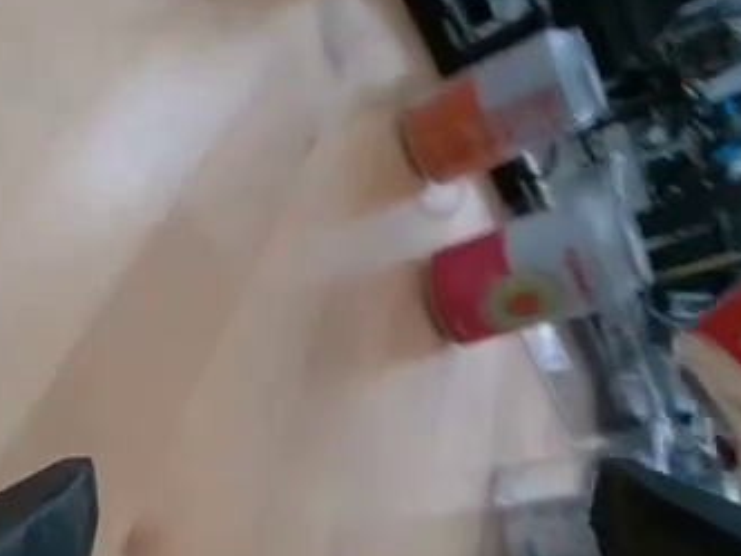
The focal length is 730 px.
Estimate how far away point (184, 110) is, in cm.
30.2
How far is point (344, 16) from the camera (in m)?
0.48
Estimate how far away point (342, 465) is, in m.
0.33
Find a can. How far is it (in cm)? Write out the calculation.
Location: (527, 94)
Edges: (409, 156), (592, 65)
Apparent span = sqrt((592 - 409)^2 + (156 - 65)^2) = 204 px
Real span ≈ 12.6 cm
Depth = focal length * real span / apparent span = 730 * 12.6 / 204 = 45.1 cm
